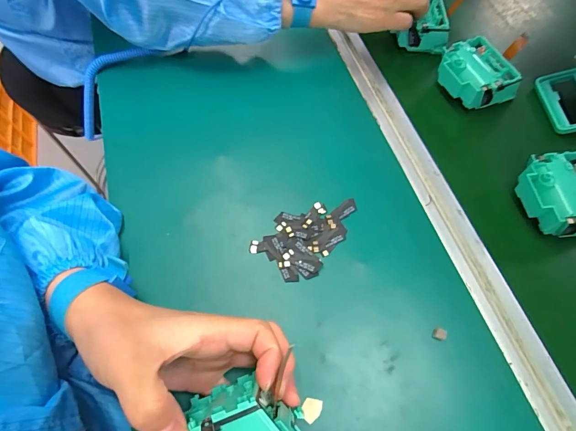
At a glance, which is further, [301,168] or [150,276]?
[301,168]

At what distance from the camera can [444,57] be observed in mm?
416

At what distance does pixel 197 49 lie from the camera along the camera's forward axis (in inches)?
18.41

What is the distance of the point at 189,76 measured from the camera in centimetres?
45.1

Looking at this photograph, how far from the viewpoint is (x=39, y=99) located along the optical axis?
28.49 inches

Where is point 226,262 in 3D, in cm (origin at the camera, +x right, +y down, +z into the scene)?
(-5.8, 4.4, 33.2)

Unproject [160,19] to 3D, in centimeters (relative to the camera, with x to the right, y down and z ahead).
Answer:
(-13.9, -21.4, 38.9)

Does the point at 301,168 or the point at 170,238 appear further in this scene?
the point at 301,168

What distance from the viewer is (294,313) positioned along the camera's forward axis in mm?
313

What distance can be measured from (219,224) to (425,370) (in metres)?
0.221

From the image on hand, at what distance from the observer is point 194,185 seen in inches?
14.92

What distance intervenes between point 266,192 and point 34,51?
0.492 meters

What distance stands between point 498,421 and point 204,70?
1.545 ft

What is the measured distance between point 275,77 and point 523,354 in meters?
0.391

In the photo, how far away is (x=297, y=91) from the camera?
443mm

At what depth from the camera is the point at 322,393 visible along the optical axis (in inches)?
11.20

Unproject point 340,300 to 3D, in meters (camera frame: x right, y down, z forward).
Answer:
(0.046, 0.074, 0.313)

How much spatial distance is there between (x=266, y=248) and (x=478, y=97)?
0.290 meters

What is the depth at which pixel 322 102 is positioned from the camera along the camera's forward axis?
435mm

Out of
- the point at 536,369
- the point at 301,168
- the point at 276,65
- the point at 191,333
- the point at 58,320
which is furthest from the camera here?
the point at 276,65

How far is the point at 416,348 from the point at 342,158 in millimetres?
201

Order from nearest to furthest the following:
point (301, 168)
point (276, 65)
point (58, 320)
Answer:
point (58, 320) → point (301, 168) → point (276, 65)

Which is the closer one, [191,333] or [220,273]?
[191,333]
